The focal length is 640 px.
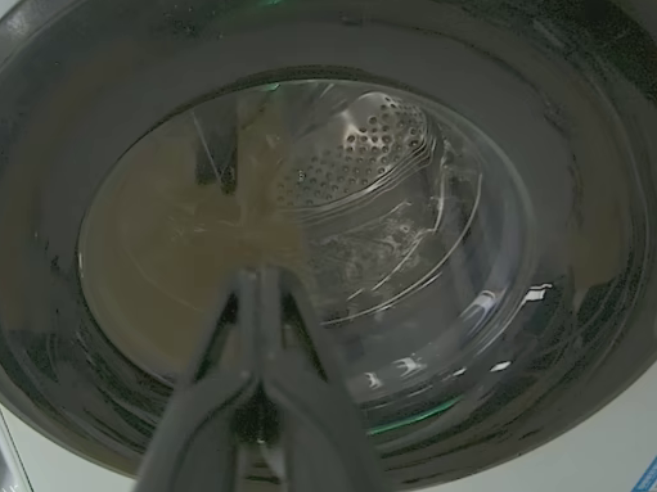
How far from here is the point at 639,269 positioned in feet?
1.38

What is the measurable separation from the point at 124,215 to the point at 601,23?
288 millimetres

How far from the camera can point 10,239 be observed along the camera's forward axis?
0.36 meters

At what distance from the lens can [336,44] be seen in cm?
30.9

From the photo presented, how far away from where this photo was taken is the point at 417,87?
33.4 centimetres

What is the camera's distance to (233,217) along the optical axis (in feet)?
1.48

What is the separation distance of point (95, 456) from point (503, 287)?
13.38 inches

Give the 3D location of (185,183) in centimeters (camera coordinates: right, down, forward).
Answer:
(-9.6, -4.2, 41.4)

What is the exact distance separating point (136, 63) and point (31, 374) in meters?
0.25

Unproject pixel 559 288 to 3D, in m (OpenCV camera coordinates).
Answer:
(0.151, 0.028, 0.442)

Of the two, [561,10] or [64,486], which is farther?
[64,486]

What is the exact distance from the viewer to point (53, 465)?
1.752 ft

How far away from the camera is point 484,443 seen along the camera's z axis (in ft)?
1.72

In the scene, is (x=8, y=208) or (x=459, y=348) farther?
(x=459, y=348)

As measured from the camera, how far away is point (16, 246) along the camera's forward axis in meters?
0.37

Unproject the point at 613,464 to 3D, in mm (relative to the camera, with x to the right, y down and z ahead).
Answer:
(262, 203, 619)

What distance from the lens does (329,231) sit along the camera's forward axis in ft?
1.54

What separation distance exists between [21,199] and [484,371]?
351mm

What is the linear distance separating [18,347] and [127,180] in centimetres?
14.7

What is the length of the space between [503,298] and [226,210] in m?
0.20

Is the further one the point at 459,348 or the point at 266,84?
the point at 459,348
